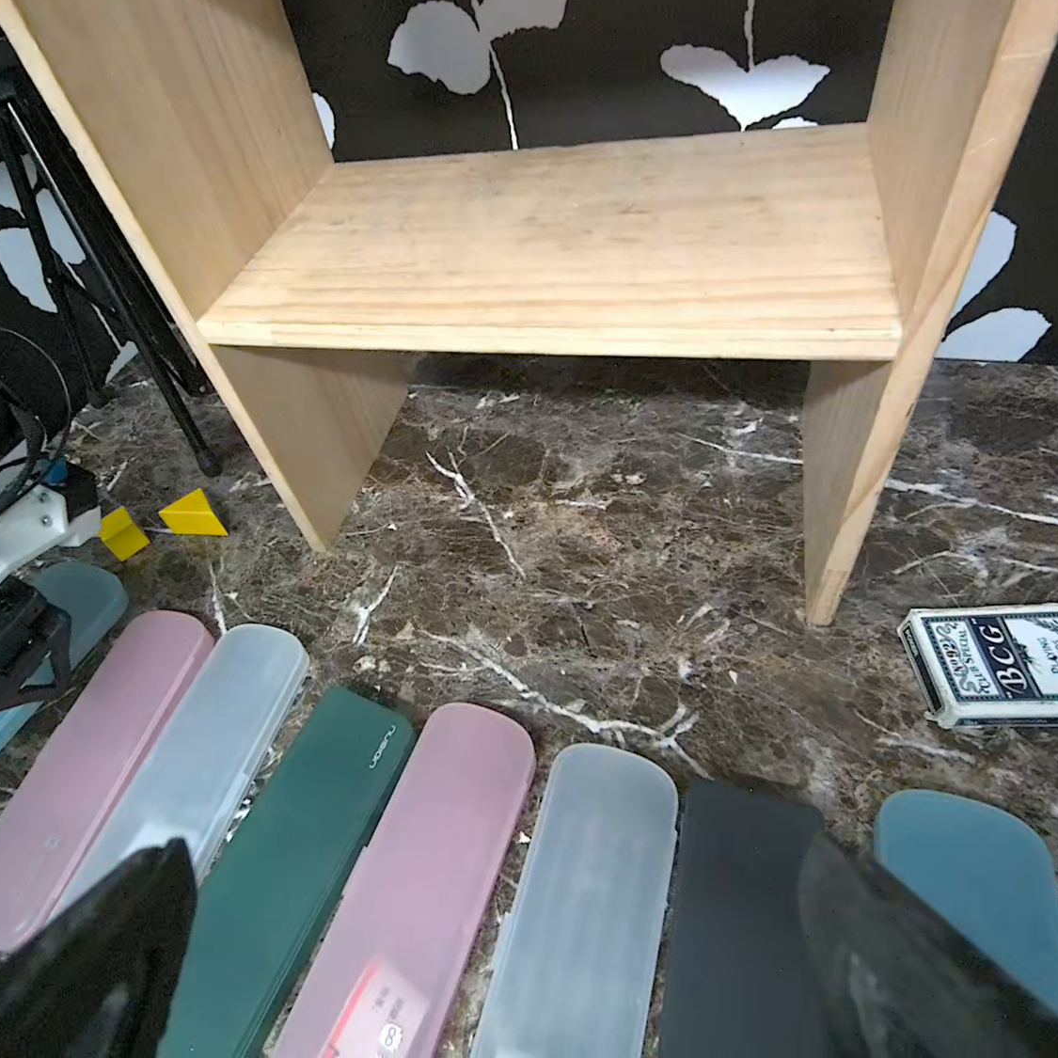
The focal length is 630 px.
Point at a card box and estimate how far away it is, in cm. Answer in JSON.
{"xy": [1016, 666], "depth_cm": 36.3}
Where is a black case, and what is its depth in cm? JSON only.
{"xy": [732, 907], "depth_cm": 31.2}
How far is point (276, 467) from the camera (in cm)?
47.0
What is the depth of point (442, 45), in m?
0.535
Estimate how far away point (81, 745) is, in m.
0.452
